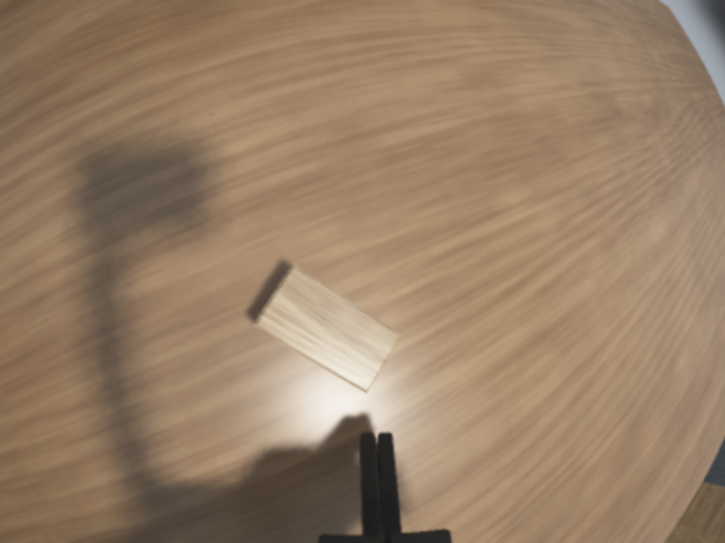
Q: Can you see whether point (490, 315) or point (58, 234) is farther from the camera?
A: point (490, 315)
Q: Does the block near (327, 329) lie beyond 3 inches of the camera?
A: yes
Q: Which is the far one, point (145, 76) or point (583, 118)?
A: point (583, 118)
Q: Please tell me the depth of point (269, 195) as seen from the camera.
A: roughly 4.5 inches
Q: Please determine how far apart the block near (327, 329) and point (269, 195) are.
A: roughly 1.9 inches
Q: Give me the depth of point (182, 282).
A: roughly 4.1 inches
